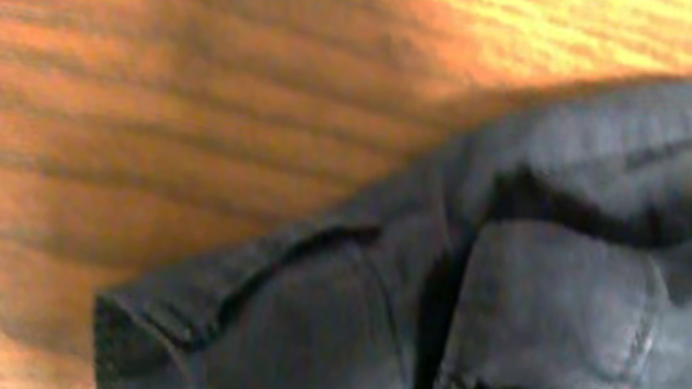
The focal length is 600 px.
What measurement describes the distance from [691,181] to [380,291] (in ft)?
0.35

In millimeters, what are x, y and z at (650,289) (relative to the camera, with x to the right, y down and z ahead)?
(82, 26, 152)

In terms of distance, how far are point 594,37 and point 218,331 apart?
12.9 cm

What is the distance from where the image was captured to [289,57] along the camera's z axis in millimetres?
141

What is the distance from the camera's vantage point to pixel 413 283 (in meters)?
0.14

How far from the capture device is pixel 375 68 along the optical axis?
0.15m

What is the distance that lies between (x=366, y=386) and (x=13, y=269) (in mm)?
78

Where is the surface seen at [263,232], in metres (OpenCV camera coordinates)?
(-0.018, 0.009, 0.137)

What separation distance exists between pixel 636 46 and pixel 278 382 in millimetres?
138

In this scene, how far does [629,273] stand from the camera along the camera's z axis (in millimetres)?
150

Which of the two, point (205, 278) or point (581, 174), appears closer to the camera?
point (205, 278)

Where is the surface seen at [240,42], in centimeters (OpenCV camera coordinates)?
(-2.4, -3.4, 13.8)

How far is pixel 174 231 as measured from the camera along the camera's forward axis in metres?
0.13

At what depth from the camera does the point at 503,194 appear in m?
0.15

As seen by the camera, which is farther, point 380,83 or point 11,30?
point 380,83

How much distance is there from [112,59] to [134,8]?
0.01 meters

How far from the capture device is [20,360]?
12.2 centimetres

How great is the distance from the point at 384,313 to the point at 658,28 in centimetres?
12.1

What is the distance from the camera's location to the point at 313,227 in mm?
137

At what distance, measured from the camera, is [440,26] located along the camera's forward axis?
0.15m
